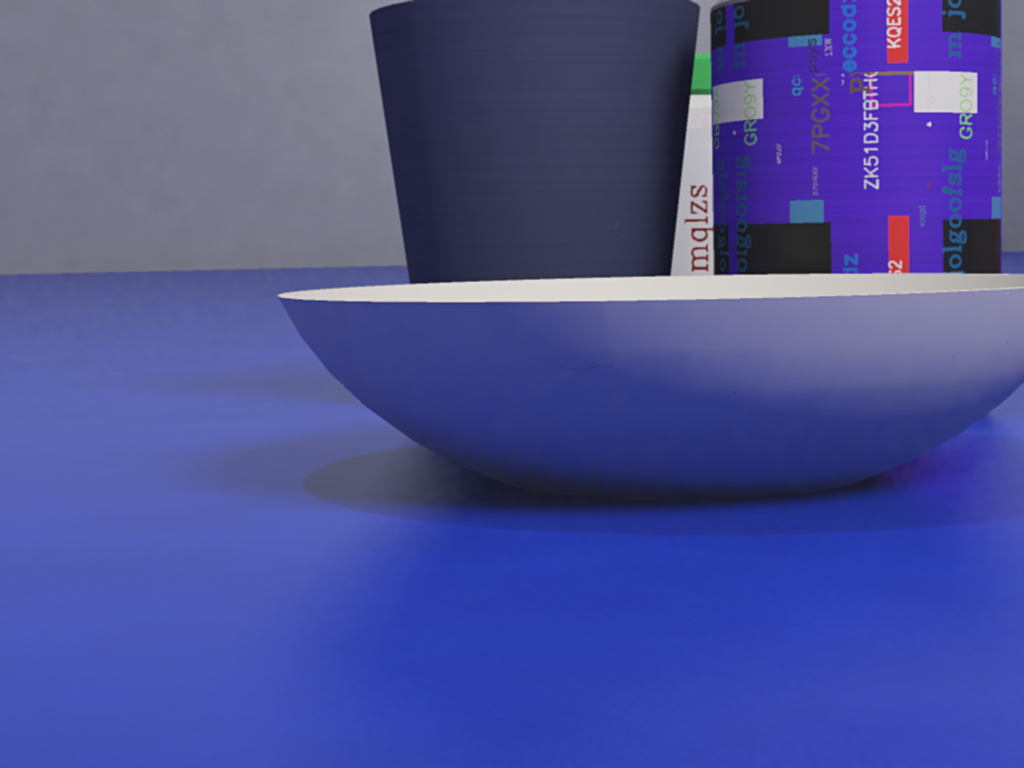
From where this photo was taken, how far away is the cup near <536, 134>?
A. 473 millimeters
B. 210 millimeters
C. 315 millimeters
A. 473 millimeters

Which is the far one, the can near <856, 136> or the bowl near <676, 375>?
A. the can
B. the bowl
A. the can

If I'm looking through this camera, how far away is the spot at pixel <383, 148>?
A. 6004 millimeters
B. 3442 millimeters
B. 3442 millimeters

The spot at pixel <1011, 125> is how far from the camera?
A. 3513 millimeters
B. 2461 millimeters
A. 3513 millimeters

What's the camera depth reading for the spot at pixel <35, 697>?
A. 315 millimeters
B. 123 millimeters
C. 77 millimeters
D. 197 millimeters
D. 197 millimeters

